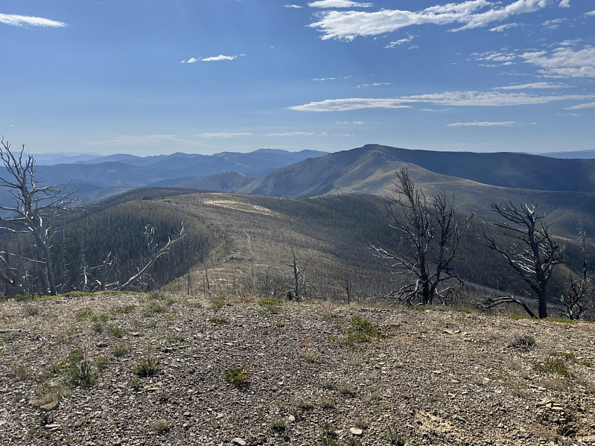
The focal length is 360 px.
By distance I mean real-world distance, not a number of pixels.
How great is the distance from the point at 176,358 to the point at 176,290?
4380 centimetres

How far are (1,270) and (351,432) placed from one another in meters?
25.0

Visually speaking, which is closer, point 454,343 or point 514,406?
point 514,406

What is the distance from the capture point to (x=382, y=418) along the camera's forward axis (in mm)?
9043

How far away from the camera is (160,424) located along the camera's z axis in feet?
28.0

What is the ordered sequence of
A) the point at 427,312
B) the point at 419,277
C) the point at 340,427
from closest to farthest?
1. the point at 340,427
2. the point at 427,312
3. the point at 419,277

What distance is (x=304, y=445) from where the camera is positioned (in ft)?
26.8

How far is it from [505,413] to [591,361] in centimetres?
510

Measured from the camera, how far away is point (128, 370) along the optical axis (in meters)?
10.9

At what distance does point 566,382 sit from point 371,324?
6.73m

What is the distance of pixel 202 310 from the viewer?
16.8 metres

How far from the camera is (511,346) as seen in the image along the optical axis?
13.2m

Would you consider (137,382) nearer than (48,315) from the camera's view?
Yes

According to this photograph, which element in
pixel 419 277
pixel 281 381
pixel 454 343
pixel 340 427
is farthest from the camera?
pixel 419 277

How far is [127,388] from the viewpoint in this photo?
9980 millimetres

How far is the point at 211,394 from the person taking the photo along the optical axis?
9921 millimetres

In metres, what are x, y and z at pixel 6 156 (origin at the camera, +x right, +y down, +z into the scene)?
(-20.02, -4.53, 24.66)

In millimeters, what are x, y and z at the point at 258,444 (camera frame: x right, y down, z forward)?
(-897, 5036, 8188)

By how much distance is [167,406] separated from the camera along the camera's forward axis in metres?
9.32

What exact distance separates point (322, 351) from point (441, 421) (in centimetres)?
463

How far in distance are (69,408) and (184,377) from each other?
2874mm

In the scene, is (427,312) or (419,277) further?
(419,277)

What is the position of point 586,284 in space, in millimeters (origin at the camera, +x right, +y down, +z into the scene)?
(31951, 6881, 40430)
